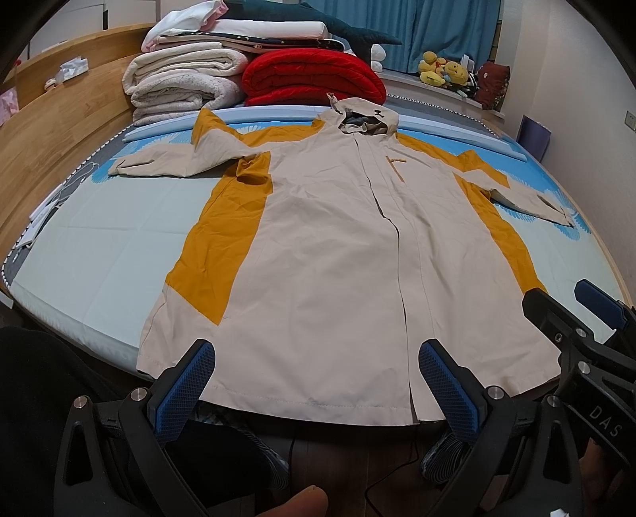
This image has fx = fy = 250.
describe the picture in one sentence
A cream and mustard-yellow jacket is spread out on a bed with folded bedding piled behind it, and black gripper arms with blue pads are in the foreground.
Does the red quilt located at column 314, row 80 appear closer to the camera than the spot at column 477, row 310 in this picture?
No.
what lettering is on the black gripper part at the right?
It has the letters "DAS" on it in a light color.
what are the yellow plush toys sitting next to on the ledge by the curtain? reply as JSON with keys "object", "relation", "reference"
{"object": "yellow plush toys", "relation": "next to", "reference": "dark red cushion"}
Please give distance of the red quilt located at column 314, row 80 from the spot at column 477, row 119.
Around 46.3 inches.
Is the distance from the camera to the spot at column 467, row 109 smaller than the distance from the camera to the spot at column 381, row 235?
No.
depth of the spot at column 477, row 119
Around 44.6 inches.
